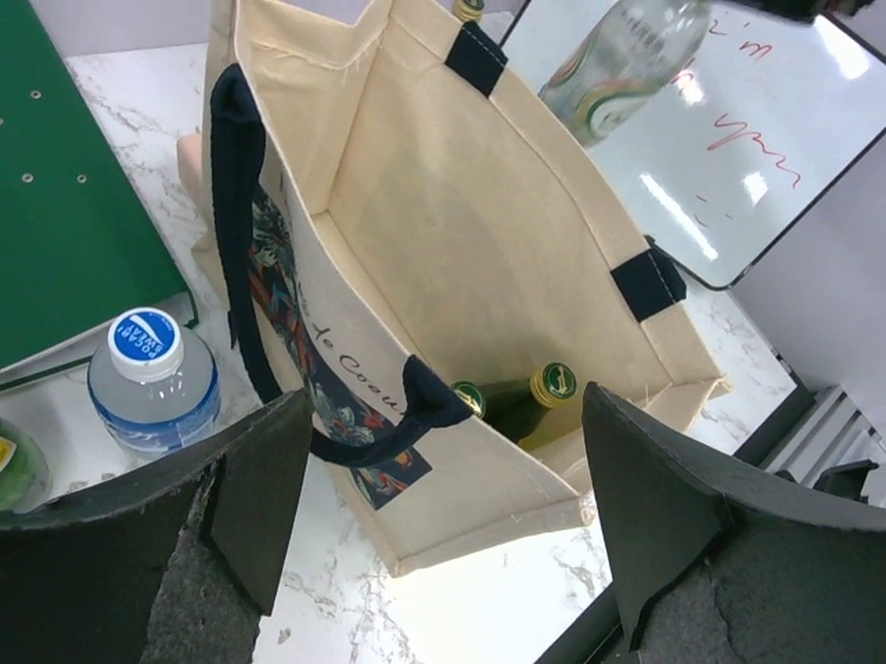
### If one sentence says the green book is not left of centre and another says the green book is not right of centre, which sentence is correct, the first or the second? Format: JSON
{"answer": "the second"}

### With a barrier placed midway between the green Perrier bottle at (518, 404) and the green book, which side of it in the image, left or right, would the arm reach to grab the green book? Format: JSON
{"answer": "left"}

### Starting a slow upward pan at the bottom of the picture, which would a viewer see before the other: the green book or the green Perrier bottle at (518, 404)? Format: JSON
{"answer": "the green Perrier bottle"}

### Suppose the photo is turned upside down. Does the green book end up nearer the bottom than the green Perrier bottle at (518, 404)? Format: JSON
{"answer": "yes"}

